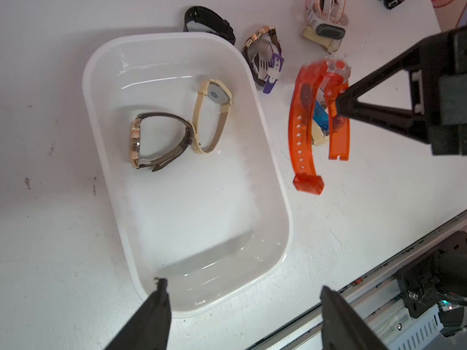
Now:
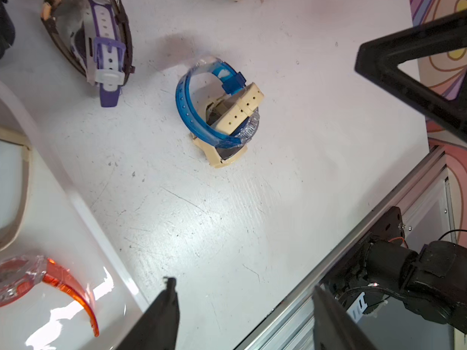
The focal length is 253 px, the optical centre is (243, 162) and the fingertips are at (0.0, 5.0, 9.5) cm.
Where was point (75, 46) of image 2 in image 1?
[254, 62]
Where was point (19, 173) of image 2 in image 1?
[217, 119]
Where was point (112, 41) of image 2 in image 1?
[278, 56]
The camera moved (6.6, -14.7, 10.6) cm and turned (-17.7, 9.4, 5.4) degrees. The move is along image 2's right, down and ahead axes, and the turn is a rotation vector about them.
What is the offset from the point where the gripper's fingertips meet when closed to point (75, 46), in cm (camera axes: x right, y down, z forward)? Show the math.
In image 1: (254, 62)
Lens distortion: small
Without the rotation = (254, 62) rotated by (17.7, -9.4, -5.4) degrees = (194, -45)
Disparity in x = 194 - 75 = 119 px
Pixels from centre = 194 - 243 = -49 px
Depth = (focal length * move right - pixels from centre * move ahead) / disparity = (253 * 6.6 - (-49) * 10.6) / 119 = (1669.8 - (-519.4)) / 119 = 2189.2 / 119 = 18.4 cm
Right of the camera ≈ -12.3 cm
Down from the camera ≈ -7.9 cm
From the fingertips = (right, down, depth) - fingertips = (-12.3, -7.9, 18.4) - (0.0, 5.0, 9.5) = (-12.3, -12.9, 8.9) cm
Between the fingers? no
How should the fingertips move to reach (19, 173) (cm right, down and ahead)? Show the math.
In image 1: (217, 119)
Lens distortion: small
Without the rotation = (217, 119) rotated by (17.7, -9.4, -5.4) degrees = (160, 33)
Disparity in x = 160 - 19 = 141 px
Pixels from centre = 160 - 243 = -83 px
Depth = (focal length * move right - pixels from centre * move ahead) / disparity = (253 * 6.6 - (-83) * 10.6) / 141 = (1669.8 - (-879.8)) / 141 = 2549.6 / 141 = 18.1 cm
Right of the camera = (x - centre x) * depth / focal length = (19 - 243) * 18.1 / 253 = -16.0 cm
Down from the camera = (y - centre y) * depth / focal length = (173 - 162) * 18.1 / 253 = 0.8 cm
From the fingertips = (right, down, depth) - fingertips = (-16.0, 0.8, 18.1) - (0.0, 5.0, 9.5) = (-16.0, -4.2, 8.6) cm
Between the fingers? no
